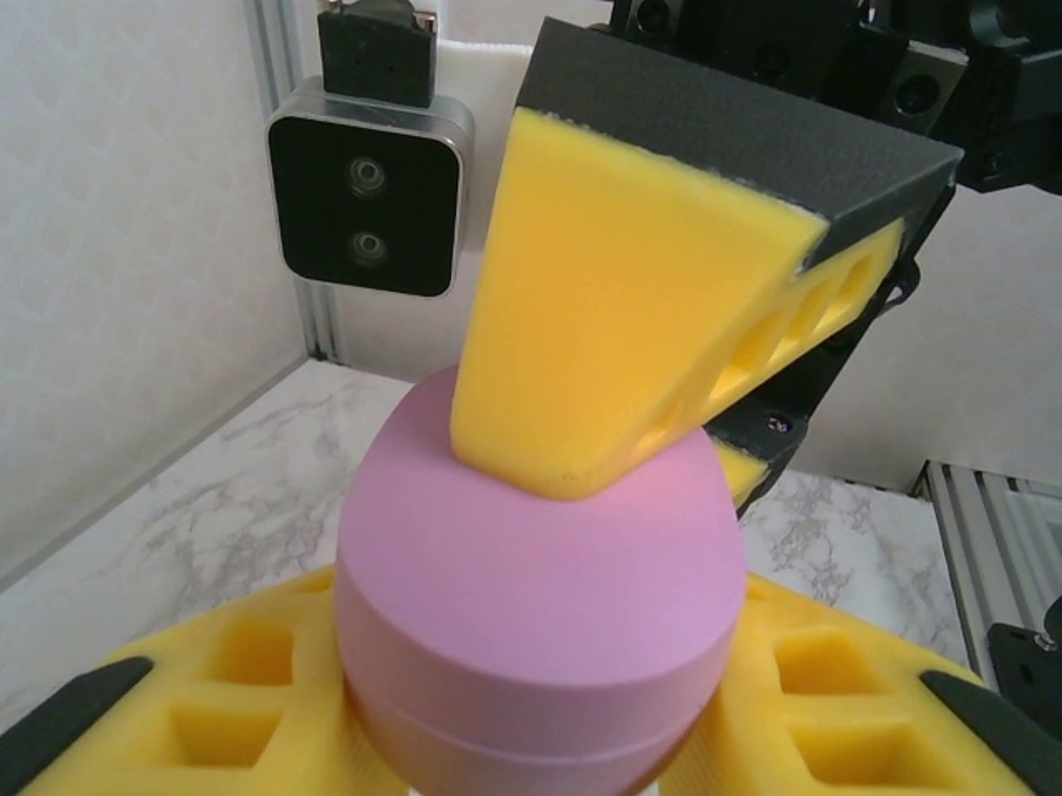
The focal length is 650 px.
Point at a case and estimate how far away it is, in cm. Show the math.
Location: (531, 566)
Opposite edges: (337, 556), (725, 653)
Size in pixels = sqrt((725 - 337)**2 + (653 - 556)**2) = 400 px
True size ~ 3.5 cm
Distance from the camera = focal length * true size / size in pixels = 650 * 3.5 / 400 = 5.7 cm
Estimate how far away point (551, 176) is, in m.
0.062
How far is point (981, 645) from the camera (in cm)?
47.8
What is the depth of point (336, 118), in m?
0.130
